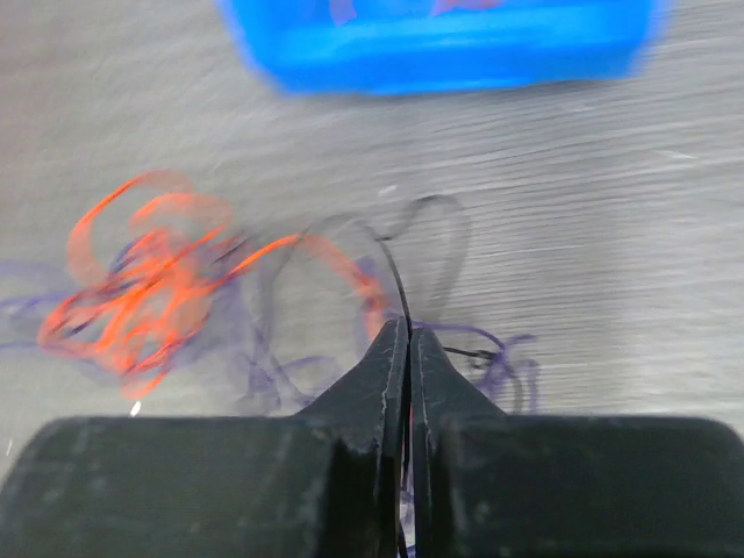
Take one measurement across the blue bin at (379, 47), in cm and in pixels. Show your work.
True size ~ 15.1 cm
Opposite edges: (240, 47), (643, 47)
Size in the image = 643 - 240 = 403 px
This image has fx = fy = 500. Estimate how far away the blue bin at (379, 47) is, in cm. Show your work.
Depth = focal length * true size / size in the image = 500 * 15.1 / 403 = 18.7 cm
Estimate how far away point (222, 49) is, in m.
0.26
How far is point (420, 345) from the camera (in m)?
0.12
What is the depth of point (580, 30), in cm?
17.7
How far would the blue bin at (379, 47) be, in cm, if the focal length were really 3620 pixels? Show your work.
Depth = focal length * true size / size in the image = 3620 * 15.1 / 403 = 135.6 cm
